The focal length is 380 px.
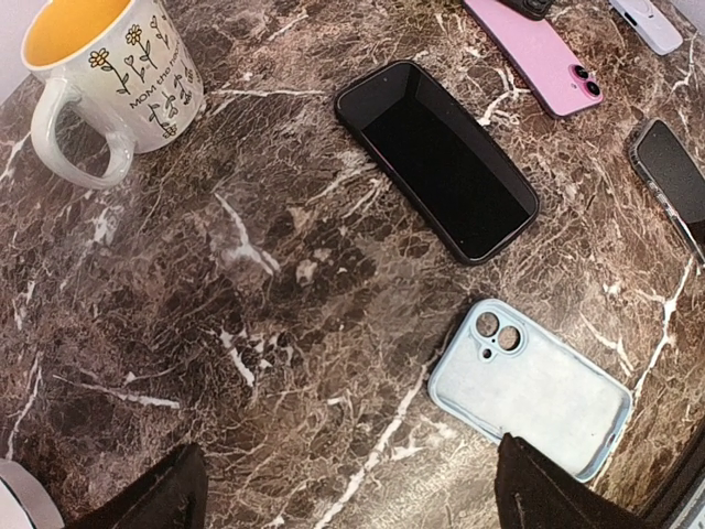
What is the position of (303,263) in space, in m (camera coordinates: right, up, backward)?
(-0.025, 0.001, -0.237)

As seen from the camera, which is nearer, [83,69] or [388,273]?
[83,69]

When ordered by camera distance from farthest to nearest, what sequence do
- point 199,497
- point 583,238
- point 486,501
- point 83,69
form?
point 583,238 > point 486,501 > point 83,69 > point 199,497

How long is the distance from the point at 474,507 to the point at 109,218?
1.083 feet

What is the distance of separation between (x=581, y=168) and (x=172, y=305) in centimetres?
31.5

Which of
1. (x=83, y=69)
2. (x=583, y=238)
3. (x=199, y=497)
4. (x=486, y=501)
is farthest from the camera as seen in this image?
(x=583, y=238)

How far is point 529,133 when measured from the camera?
0.252 metres

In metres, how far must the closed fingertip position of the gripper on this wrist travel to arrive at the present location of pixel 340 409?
0.133

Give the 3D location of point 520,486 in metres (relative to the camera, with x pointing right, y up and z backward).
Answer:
(0.044, -0.055, -0.076)

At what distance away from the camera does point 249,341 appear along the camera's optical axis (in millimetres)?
229

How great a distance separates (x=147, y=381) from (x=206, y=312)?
0.218 feet

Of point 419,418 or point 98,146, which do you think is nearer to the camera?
point 419,418

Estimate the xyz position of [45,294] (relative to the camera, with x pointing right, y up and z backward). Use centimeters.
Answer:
(-23.6, -2.3, -23.5)

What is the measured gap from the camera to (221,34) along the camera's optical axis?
27.1cm

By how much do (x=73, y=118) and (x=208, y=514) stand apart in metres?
0.341

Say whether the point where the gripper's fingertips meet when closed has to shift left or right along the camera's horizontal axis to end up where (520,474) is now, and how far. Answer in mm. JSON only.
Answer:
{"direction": "right", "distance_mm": 41}

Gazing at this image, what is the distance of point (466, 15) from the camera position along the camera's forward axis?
0.894ft

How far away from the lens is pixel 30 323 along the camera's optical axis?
0.231m

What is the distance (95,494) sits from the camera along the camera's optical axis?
209mm

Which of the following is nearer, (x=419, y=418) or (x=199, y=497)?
(x=199, y=497)

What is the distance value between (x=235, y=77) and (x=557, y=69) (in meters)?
0.266

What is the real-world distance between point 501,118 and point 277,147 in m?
0.168

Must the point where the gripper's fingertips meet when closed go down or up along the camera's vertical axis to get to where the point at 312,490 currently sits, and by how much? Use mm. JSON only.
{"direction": "down", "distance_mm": 90}

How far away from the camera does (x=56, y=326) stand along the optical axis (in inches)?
9.09

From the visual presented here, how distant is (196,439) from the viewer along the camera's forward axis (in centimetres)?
21.8

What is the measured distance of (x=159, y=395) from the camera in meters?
0.223

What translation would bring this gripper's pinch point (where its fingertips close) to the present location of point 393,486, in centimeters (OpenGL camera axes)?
(3.0, -8.6, -12.0)
